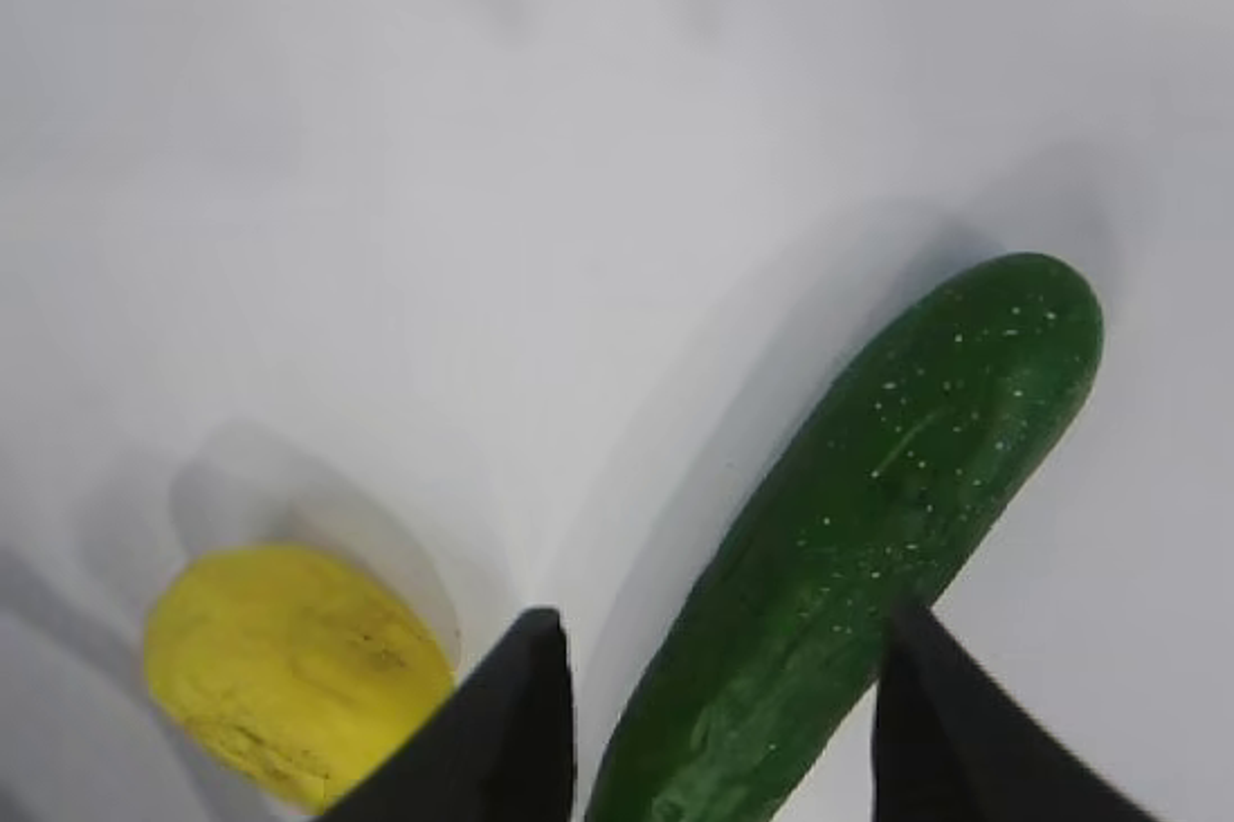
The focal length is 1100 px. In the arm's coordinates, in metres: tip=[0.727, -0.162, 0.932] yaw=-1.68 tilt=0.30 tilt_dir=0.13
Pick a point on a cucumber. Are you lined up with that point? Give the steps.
Cucumber: at (844, 594)
Where the gripper would land: (742, 494)
Error right in the image ≈ 0.021 m
Error up in the image ≈ -0.017 m
Image right, in the arm's axes = (cos(yaw), sin(yaw)) = (cos(-1.68), sin(-1.68)) = (-0.109, -0.994)
Image up, in the arm's axes = (-sin(yaw), cos(yaw)) = (0.994, -0.109)
Move = error right × image right + error up × image up = 0.021 × (-0.109, -0.994) + (-0.017) × (0.994, -0.109) = (-0.019, -0.019) m
Target = tip + move = (0.727, -0.162) + (-0.019, -0.019) = (0.708, -0.181) m
Distance to move = √((-0.019)² + (-0.019)²) = 0.027 m
Lined up (within 0.02 m)? 0.027 ≥ 0.02, so no
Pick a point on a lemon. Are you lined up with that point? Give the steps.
Lemon: at (288, 668)
Where the gripper would land: (742, 494)
Error right in the image ≈ -0.091 m
Error up in the image ≈ -0.032 m
Image right, in the arm's axes = (cos(yaw), sin(yaw)) = (cos(-1.68), sin(-1.68)) = (-0.109, -0.994)
Image up, in the arm's axes = (-sin(yaw), cos(yaw)) = (0.994, -0.109)
Move = error right × image right + error up × image up = -0.091 × (-0.109, -0.994) + (-0.032) × (0.994, -0.109) = (-0.022, 0.094) m
Target = tip + move = (0.727, -0.162) + (-0.022, 0.094) = (0.705, -0.068) m
Distance to move = √((-0.022)² + 0.094²) = 0.097 m
Lined up (within 0.02 m)? 0.097 ≥ 0.02, so no
